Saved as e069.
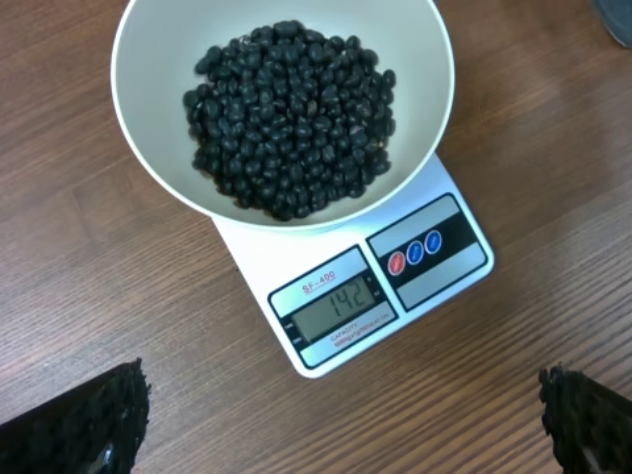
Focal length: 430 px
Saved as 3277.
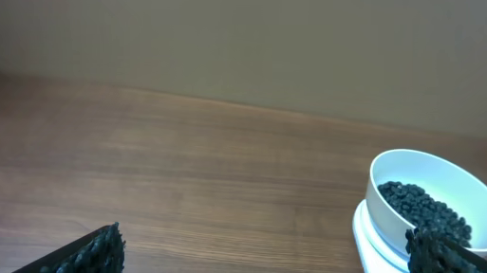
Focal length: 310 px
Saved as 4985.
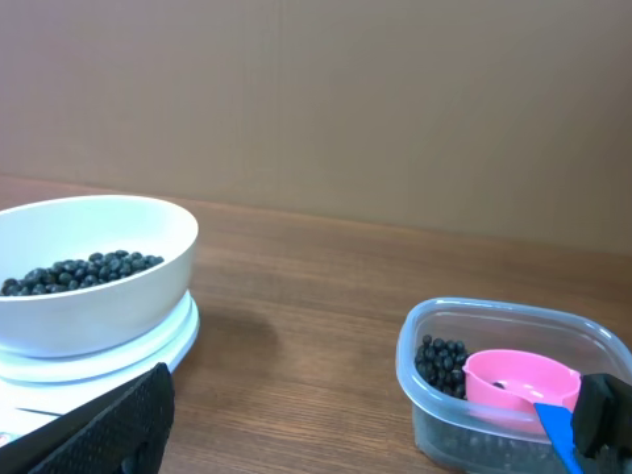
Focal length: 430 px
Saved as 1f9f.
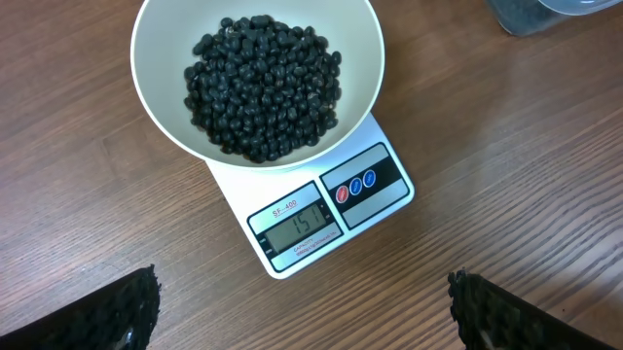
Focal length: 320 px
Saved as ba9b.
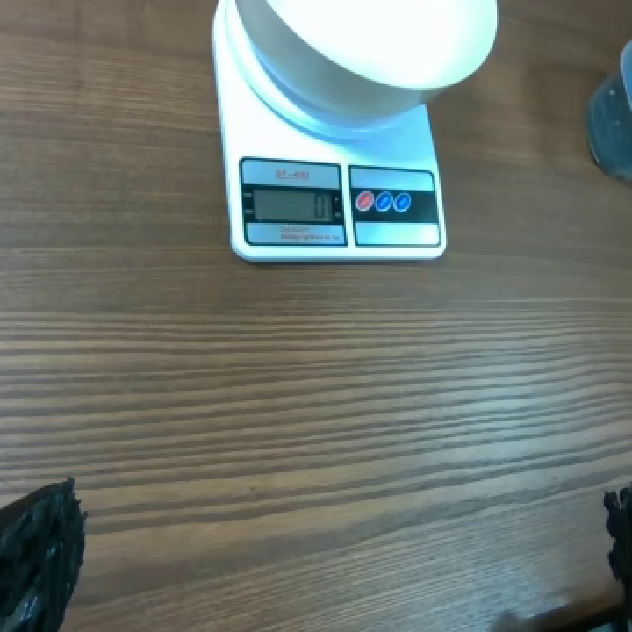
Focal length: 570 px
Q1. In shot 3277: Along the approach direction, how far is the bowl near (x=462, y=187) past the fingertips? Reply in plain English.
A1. Around 277 mm forward.

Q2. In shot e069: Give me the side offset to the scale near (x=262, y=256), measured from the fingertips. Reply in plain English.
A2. 59 mm to the left, approximately.

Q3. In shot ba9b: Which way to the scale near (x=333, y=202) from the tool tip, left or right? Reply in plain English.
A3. Confirmed: left.

